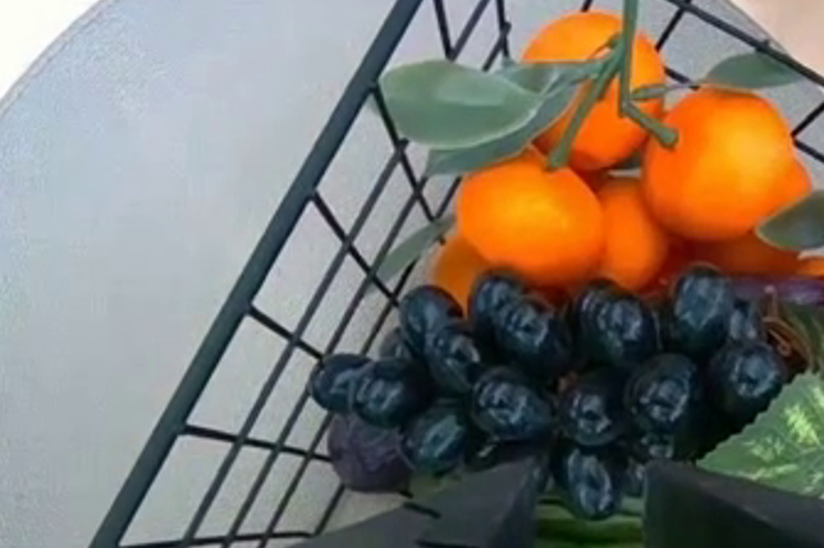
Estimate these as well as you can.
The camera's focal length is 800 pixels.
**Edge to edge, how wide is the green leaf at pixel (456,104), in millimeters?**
21 mm

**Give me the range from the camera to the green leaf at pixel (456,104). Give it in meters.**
0.207 m

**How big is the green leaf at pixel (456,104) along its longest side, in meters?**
0.039 m

